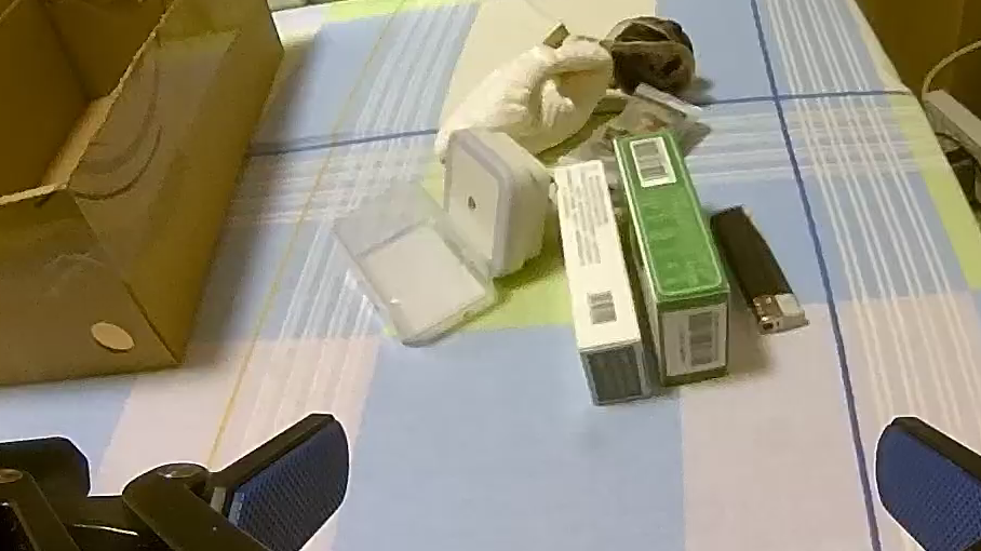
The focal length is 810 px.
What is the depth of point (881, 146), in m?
0.466
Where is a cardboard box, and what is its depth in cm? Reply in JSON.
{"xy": [35, 234], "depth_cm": 31.5}
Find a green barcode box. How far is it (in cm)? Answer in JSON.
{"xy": [683, 279], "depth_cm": 32.6}
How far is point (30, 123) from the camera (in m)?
0.533
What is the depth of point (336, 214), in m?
0.474
